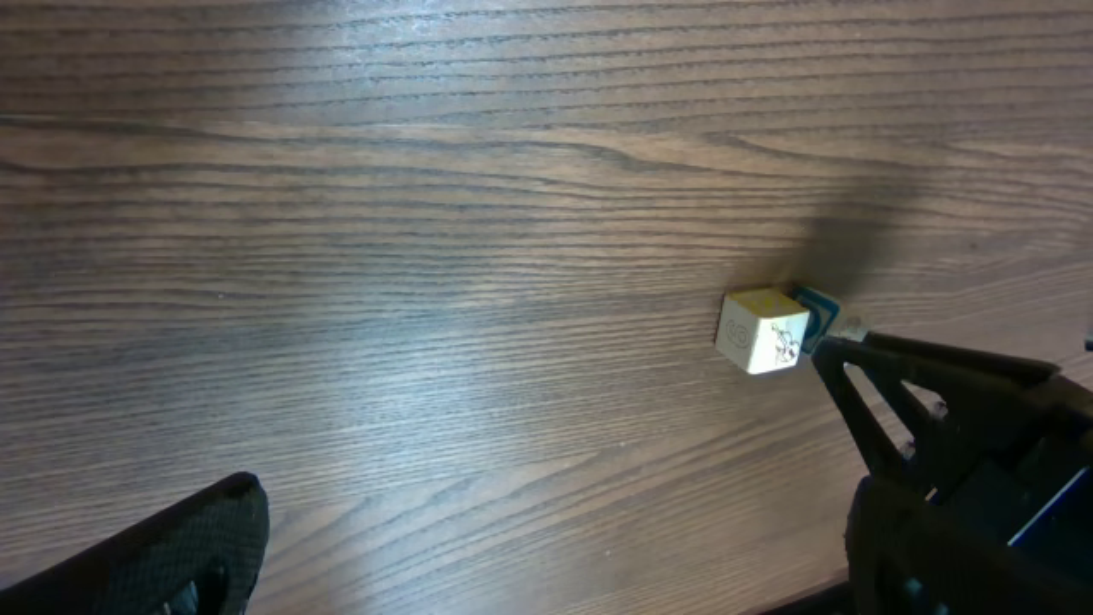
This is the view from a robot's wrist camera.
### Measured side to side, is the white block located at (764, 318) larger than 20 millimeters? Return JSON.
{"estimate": true}

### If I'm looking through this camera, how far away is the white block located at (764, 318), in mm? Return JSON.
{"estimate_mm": 255}

